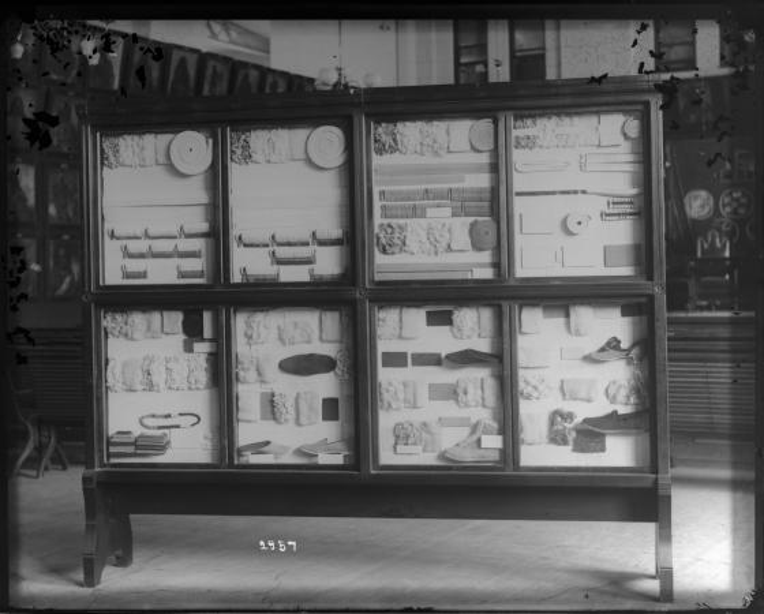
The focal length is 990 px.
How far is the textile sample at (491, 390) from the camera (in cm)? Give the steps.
Edge pixels: (490, 376), (491, 408)
Real size: about 12.5 cm
Size in pixels = sqrt((491 - 490)^2 + (408 - 376)^2) = 32 px
Depth = focal length * real size / size in pixels = 990 * 12.5 / 32 = 386.7 cm
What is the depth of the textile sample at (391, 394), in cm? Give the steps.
Edge pixels: (391, 379), (391, 410)
Real size: about 12.5 cm
Size in pixels = 410 - 379 = 31 px
Depth = focal length * real size / size in pixels = 990 * 12.5 / 31 = 399.2 cm
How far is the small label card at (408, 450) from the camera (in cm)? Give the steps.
Edge pixels: (394, 449), (422, 449)
Real size: about 11.4 cm
Size in pixels = 422 - 394 = 28 px
Depth = focal length * real size / size in pixels = 990 * 11.4 / 28 = 403.1 cm
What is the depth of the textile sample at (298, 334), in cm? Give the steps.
Edge pixels: (277, 332), (314, 332)
Real size: about 14.8 cm
Size in pixels = 314 - 277 = 37 px
Depth = focal length * real size / size in pixels = 990 * 14.8 / 37 = 396.0 cm
